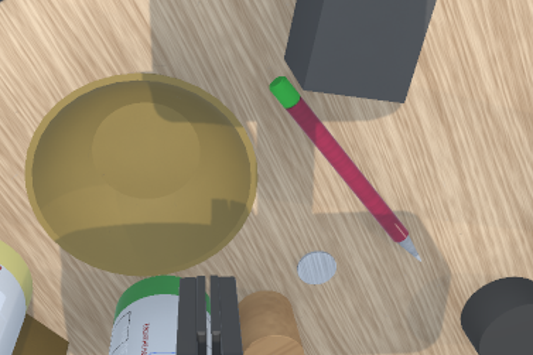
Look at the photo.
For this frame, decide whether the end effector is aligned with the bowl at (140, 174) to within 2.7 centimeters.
no

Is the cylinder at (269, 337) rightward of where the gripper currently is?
yes

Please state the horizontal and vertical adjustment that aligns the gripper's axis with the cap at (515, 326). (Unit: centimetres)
16.7 to the right, 12.0 down

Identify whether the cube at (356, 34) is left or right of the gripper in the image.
right

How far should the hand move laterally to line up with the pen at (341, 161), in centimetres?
6.6 to the right

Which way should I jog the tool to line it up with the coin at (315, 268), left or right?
right

